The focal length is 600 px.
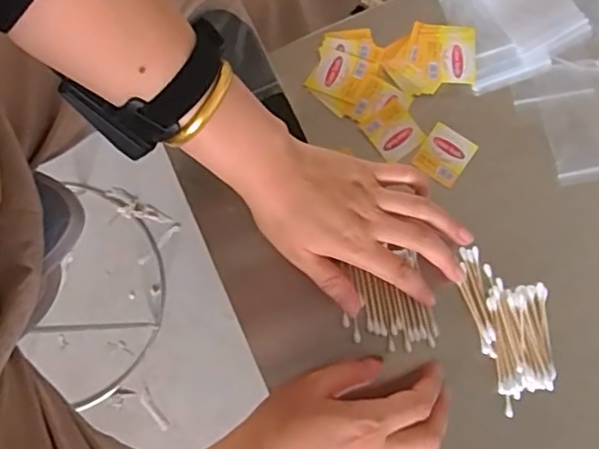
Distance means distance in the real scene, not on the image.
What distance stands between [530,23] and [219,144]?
0.920 ft

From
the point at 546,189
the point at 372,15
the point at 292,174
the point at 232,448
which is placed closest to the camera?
the point at 232,448

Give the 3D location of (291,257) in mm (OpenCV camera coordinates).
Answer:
(-5, 24, 440)

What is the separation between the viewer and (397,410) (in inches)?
15.57

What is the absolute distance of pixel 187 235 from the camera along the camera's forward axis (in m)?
0.958

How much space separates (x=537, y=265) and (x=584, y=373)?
90 millimetres

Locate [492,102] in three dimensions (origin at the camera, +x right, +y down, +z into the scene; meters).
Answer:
(0.161, -0.101, 0.488)

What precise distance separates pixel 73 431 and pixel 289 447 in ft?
0.603

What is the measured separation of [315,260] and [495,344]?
0.153 metres

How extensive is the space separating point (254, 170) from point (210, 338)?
56.8cm

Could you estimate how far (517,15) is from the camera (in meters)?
0.485

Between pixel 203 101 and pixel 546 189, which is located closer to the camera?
pixel 203 101

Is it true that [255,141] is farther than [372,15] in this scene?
No

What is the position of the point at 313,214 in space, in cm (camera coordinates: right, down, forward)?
(1.1, -0.7, 42.5)

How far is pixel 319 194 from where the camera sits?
42.5 centimetres

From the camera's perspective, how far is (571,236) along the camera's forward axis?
45.6cm

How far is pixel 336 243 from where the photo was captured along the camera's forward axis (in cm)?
43.3

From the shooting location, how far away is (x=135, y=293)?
94.2cm

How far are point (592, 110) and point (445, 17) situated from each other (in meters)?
0.144

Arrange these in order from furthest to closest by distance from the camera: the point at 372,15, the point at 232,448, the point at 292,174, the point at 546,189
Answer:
the point at 372,15 > the point at 546,189 > the point at 292,174 > the point at 232,448

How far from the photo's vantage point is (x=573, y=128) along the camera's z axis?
1.558 ft

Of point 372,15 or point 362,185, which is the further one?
point 372,15

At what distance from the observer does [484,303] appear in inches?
17.99
